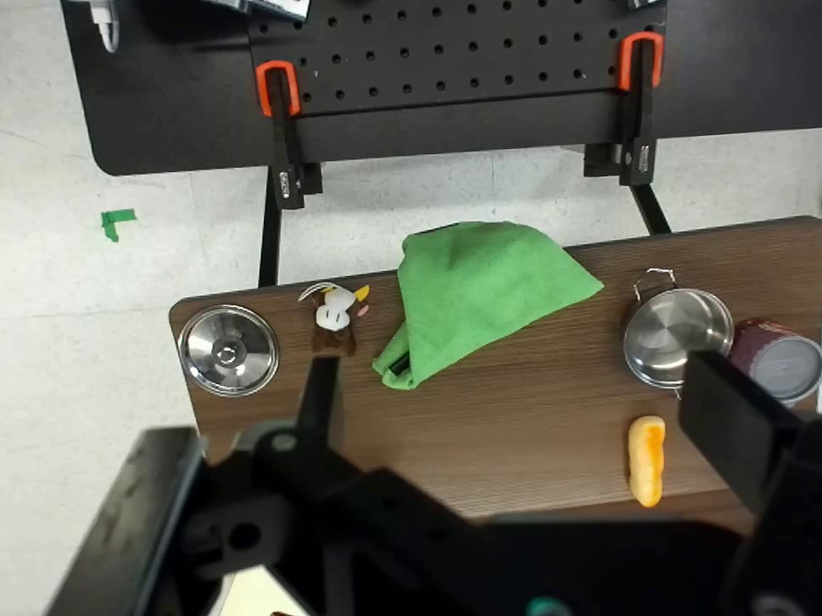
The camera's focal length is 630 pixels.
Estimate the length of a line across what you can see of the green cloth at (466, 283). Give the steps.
True span ≈ 12.8 cm
Edges: (437, 228), (496, 340)
Apparent span = √((496 − 437)² + (340 − 228)²) = 127 px
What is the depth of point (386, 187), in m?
1.336
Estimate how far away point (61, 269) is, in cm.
139.9
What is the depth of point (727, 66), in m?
0.476
